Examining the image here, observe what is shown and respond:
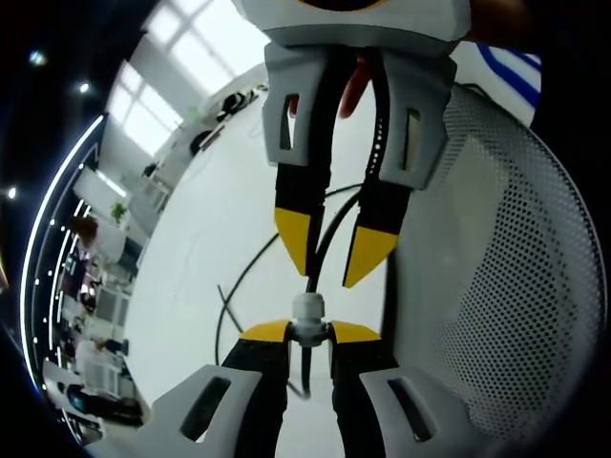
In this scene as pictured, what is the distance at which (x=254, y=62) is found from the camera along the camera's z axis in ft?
5.304

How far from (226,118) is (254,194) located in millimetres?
1114

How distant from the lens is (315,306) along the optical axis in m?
0.102

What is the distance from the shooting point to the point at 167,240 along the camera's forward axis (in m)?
0.720

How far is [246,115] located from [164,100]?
2.434 metres

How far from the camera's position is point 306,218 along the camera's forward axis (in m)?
0.095

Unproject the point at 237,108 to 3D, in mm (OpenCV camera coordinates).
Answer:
(-518, -884, 1205)

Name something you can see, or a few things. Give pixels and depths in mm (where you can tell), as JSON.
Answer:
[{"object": "white cable gland", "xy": [307, 313]}, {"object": "black cable", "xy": [329, 235]}, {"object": "white table", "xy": [201, 219], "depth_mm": 624}]

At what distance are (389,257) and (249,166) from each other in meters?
0.537

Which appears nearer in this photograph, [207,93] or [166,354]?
[166,354]

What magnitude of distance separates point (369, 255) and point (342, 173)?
1.139 ft

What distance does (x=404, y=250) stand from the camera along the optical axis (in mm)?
273

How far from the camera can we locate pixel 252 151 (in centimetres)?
68.9

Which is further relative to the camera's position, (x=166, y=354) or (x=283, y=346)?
(x=166, y=354)

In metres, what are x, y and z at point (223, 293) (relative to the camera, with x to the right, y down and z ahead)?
(-0.189, 0.141, 0.407)

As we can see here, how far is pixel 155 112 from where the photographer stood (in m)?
2.170

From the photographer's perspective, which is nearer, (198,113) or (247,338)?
(247,338)

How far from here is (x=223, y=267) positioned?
44.8 centimetres
